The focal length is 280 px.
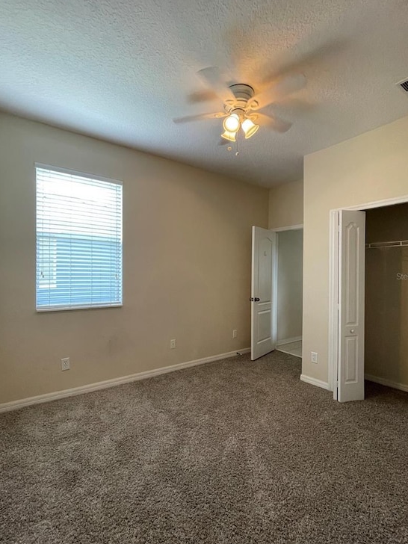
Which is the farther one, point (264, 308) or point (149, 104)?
point (264, 308)

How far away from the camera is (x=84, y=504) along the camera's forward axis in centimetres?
161

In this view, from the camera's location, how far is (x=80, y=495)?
1.67m

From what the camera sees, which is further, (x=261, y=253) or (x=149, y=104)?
(x=261, y=253)

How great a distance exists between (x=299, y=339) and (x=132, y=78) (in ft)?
16.7

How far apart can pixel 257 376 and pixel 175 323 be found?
129 cm

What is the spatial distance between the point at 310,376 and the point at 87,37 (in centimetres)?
387

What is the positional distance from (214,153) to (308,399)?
10.2 feet

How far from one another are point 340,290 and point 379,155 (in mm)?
1443

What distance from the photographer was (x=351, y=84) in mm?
2269

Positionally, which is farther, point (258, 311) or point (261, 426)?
point (258, 311)

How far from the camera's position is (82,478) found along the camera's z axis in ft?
5.91

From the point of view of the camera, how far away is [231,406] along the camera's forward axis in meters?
2.81

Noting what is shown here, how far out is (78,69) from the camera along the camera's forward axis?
2.07 metres

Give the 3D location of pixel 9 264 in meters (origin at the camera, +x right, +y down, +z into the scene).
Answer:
(-1.92, -0.07, 2.65)

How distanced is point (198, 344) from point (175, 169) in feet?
8.33

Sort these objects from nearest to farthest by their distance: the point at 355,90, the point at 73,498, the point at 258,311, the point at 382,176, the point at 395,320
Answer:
the point at 73,498
the point at 355,90
the point at 382,176
the point at 395,320
the point at 258,311

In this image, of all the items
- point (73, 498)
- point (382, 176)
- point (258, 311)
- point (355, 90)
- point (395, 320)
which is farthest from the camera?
point (258, 311)

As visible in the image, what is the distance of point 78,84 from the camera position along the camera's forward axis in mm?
2227

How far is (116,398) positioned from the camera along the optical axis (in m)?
2.93

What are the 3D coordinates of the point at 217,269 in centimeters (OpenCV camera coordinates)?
(21, -4, 434)

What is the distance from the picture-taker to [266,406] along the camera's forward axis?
9.28 ft

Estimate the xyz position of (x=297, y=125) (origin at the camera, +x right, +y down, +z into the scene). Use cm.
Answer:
(95, -149, 287)
